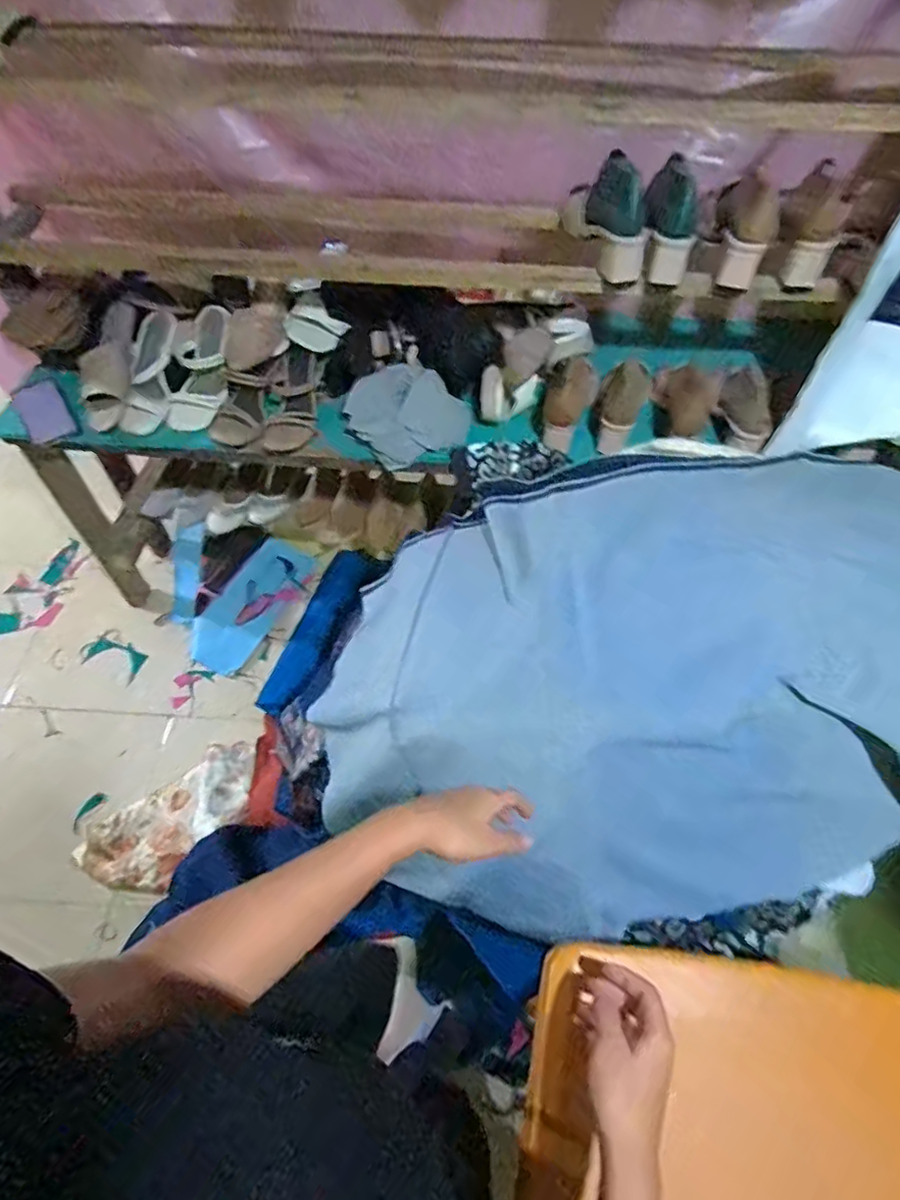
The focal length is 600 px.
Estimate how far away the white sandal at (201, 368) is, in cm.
106.1
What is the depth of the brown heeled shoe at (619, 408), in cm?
101.9
